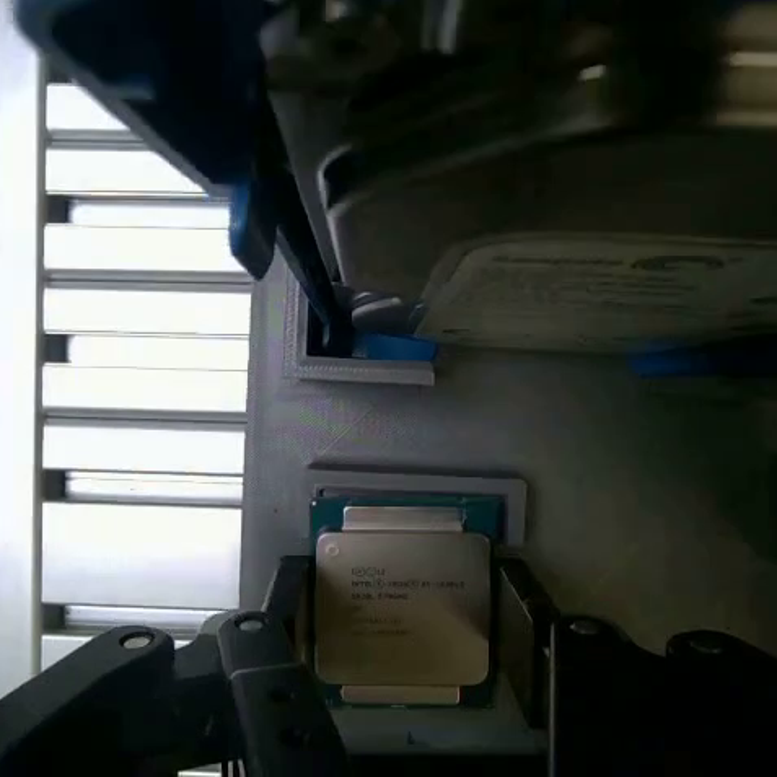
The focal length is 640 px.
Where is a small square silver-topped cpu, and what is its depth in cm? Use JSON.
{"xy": [404, 598], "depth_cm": 14.9}
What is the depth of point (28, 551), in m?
0.187
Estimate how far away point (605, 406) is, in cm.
17.4
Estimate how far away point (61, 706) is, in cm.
8.2
